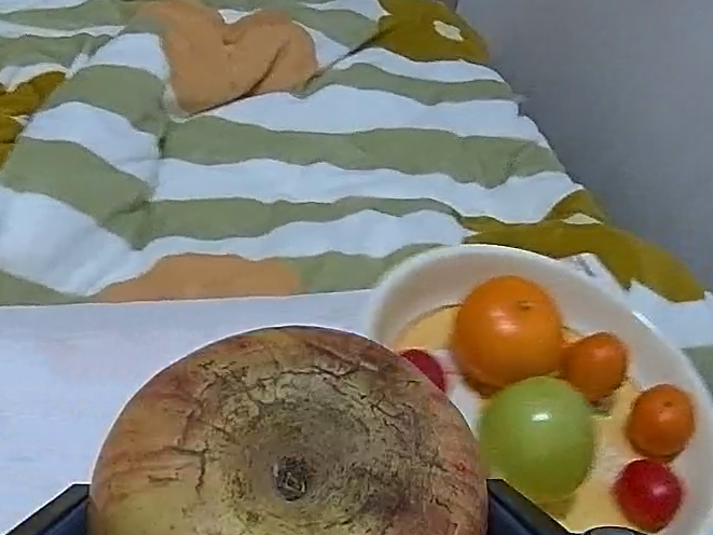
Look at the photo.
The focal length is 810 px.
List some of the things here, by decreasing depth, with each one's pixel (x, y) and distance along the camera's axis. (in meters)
1. orange fruit: [594, 364]; 0.389 m
2. orange fruit: [661, 420]; 0.375 m
3. orange fruit: [507, 330]; 0.374 m
4. red cherry tomato: [647, 493]; 0.348 m

